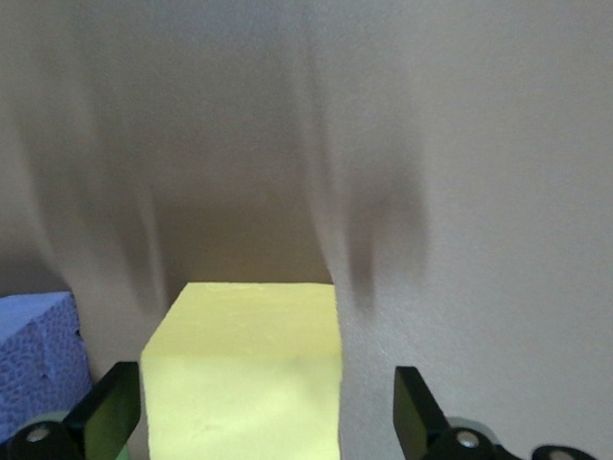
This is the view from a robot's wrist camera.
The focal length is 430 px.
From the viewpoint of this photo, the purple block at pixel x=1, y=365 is 145 millimetres away.
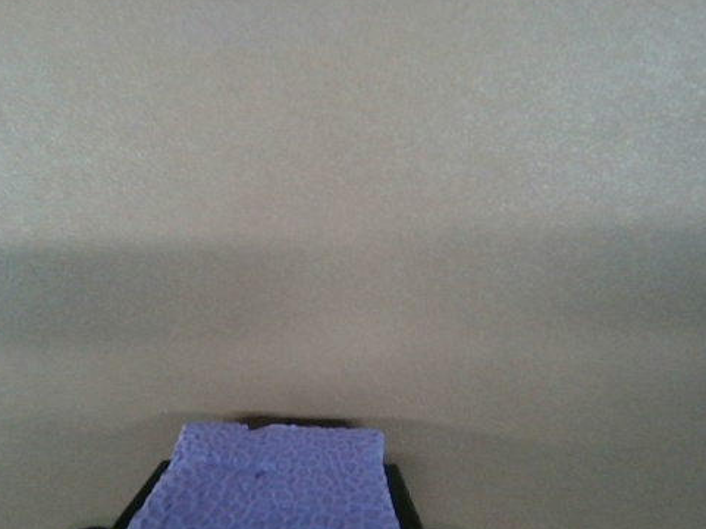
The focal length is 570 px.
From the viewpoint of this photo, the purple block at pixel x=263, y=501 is 121 millimetres away.
